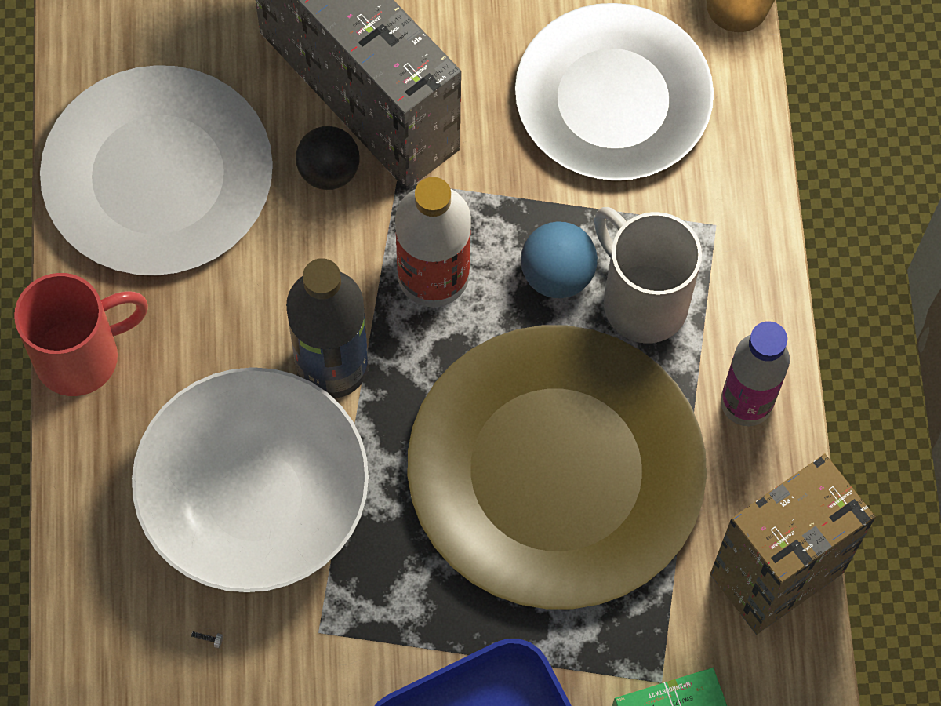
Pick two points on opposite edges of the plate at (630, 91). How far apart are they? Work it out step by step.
Real size ≈ 17.9 cm
Edge pixels: (515, 91), (713, 91)
Size in the image = 713 - 515 = 198 px
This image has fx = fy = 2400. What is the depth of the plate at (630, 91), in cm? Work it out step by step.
Distance from the camera = focal length * real size / size in the image = 2400 * 17.9 / 198 = 217.0 cm
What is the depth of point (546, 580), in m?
2.007
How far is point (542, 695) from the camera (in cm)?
198.1
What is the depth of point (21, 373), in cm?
295.8
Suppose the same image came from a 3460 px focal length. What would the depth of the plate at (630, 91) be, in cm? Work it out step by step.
Distance from the camera = focal length * real size / size in the image = 3460 * 17.9 / 198 = 312.8 cm
